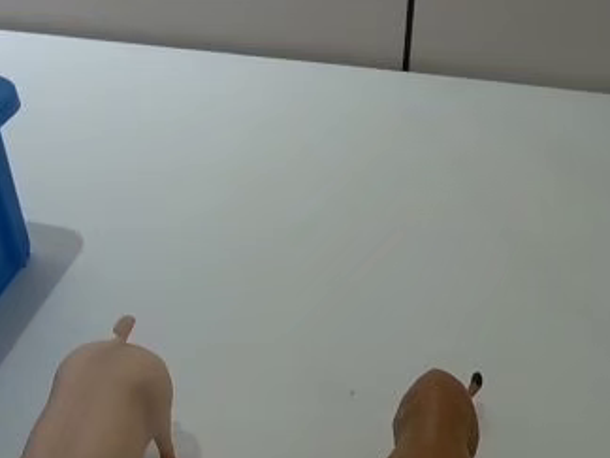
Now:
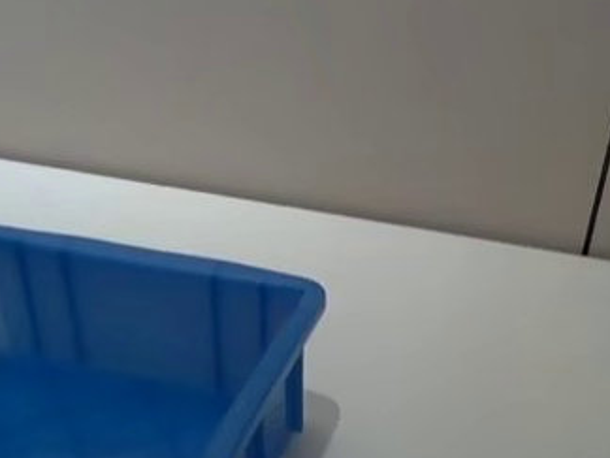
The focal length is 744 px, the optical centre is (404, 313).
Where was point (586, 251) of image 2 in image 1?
[406, 67]
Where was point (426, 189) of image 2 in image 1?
[217, 3]
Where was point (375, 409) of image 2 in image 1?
[126, 238]
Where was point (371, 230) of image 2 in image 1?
[157, 55]
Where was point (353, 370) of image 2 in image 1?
[107, 199]
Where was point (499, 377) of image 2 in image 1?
[280, 197]
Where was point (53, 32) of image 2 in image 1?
out of view
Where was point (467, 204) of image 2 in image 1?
[266, 19]
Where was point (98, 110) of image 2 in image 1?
out of view
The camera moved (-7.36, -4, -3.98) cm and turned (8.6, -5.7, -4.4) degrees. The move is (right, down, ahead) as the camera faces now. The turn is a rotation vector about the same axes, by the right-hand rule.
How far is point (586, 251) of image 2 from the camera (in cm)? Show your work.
Same point in image 1: (406, 67)
Lens distortion: small
Without the rotation = (406, 67) rotated by (-8.6, 5.7, 4.4) degrees = (493, 188)
Parallax in x = 493 - 586 = -93 px
Pixels from centre = 493 - 404 = 89 px
Depth = (focal length · move right - pixels from centre · move ahead) / parallax = (744 · (-7.36) - 89 · (-3.98)) / (-93) = (-5475.84 - (-354.22)) / (-93) = -5121.62 / (-93) = 55.1 cm
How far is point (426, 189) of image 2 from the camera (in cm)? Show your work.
Same point in image 1: (217, 3)
Lens distortion: small
Without the rotation = (217, 3) rotated by (-8.6, 5.7, 4.4) degrees = (320, 122)
Parallax in x = 320 - 426 = -106 px
Pixels from centre = 320 - 404 = -84 px
Depth = (focal length · move right - pixels from centre · move ahead) / parallax = (744 · (-7.36) - (-84) · (-3.98)) / (-106) = (-5475.84 - 334.32) / (-106) = -5810.16 / (-106) = 54.8 cm
